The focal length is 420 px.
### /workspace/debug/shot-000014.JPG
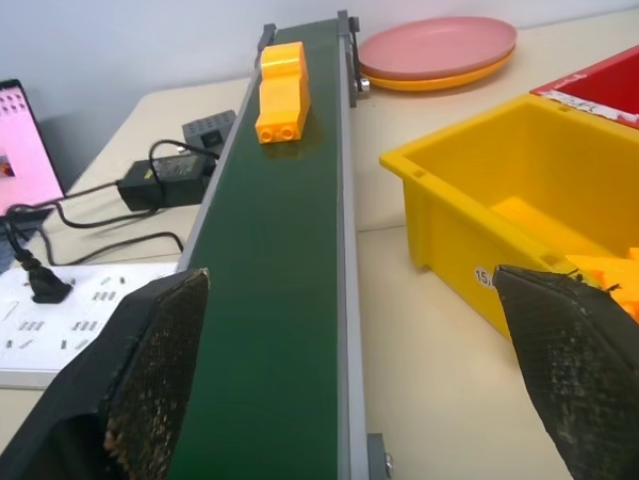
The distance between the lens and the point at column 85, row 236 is 411 millimeters.
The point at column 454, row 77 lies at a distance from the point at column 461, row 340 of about 333 millimeters.
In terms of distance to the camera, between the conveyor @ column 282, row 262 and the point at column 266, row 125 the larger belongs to the point at column 266, row 125.
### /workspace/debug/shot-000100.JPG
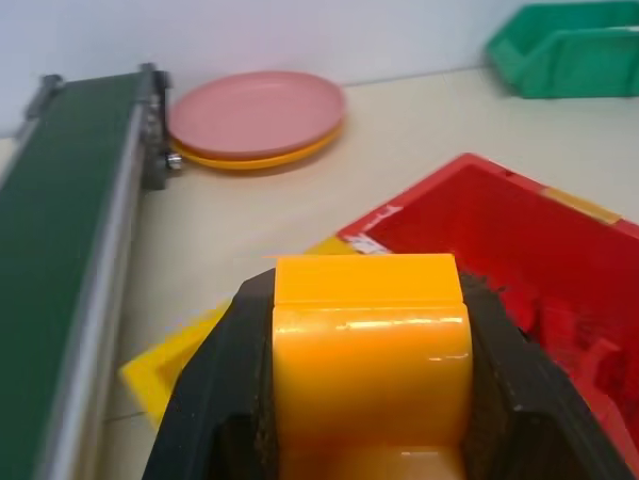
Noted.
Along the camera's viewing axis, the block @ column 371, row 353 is 68 millimeters out.
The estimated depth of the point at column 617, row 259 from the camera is 222 millimeters.
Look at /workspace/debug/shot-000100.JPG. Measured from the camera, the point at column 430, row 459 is 71 millimeters away.
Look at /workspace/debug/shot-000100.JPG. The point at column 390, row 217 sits 235 millimeters from the camera.
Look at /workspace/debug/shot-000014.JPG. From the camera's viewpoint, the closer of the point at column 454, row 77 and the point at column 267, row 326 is the point at column 267, row 326.
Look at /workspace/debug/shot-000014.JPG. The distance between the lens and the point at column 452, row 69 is 455 millimeters.
